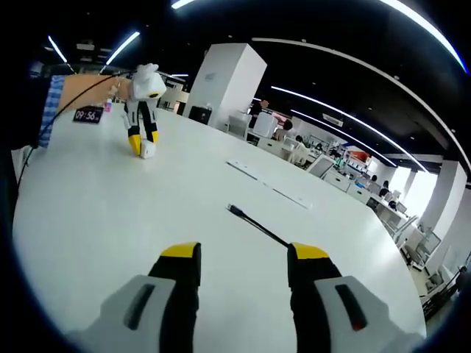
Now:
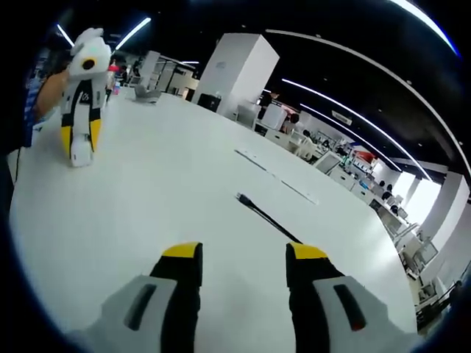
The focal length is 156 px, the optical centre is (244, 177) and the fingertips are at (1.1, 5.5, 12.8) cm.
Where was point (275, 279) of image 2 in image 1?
[271, 285]
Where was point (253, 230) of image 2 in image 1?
[245, 239]
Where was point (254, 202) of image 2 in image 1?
[244, 212]
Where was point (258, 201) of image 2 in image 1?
[249, 211]
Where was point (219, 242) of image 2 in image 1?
[214, 251]
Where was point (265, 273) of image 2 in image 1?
[260, 280]
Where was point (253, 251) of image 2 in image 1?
[246, 258]
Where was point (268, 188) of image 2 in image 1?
[260, 197]
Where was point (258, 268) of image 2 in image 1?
[253, 274]
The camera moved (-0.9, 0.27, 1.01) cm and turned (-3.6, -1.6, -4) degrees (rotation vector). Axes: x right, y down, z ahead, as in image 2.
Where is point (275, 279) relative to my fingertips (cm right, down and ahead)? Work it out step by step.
Match in image 1: (271, 285)
Lens distortion: too large to triangulate
Estimated depth ≈ 14.1 cm
Right of the camera ≈ 3.4 cm
Down from the camera ≈ 11.2 cm
Offset = (right, down, depth) − fingertips = (3.4, 11.2, 14.1) − (1.1, 5.5, 12.8) = (2.3, 5.7, 1.3) cm
Between the fingers? no
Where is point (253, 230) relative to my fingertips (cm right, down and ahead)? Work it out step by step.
Match in image 1: (245, 239)
Lens distortion: small
With the camera's turn undone = (245, 239) rotated by (3.6, 1.6, 4) degrees = (245, 228)
Parallax in x = 245 − 253 = -8 px, too small to triangulate
Estimated depth ≈ 20.3 cm
Right of the camera ≈ 1.3 cm
Down from the camera ≈ 7.2 cm
Offset = (right, down, depth) − fingertips = (1.3, 7.2, 20.3) − (1.1, 5.5, 12.8) = (0.2, 1.7, 7.5) cm
Between the fingers? no
